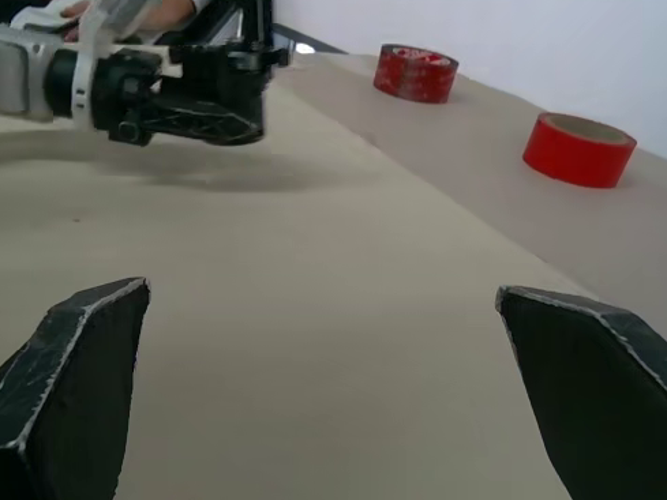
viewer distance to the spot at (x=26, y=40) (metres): 0.338
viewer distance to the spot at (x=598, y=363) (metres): 0.077
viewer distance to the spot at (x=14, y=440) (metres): 0.055
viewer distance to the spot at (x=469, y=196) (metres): 0.452
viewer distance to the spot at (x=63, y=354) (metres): 0.065
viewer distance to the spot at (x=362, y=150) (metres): 0.496
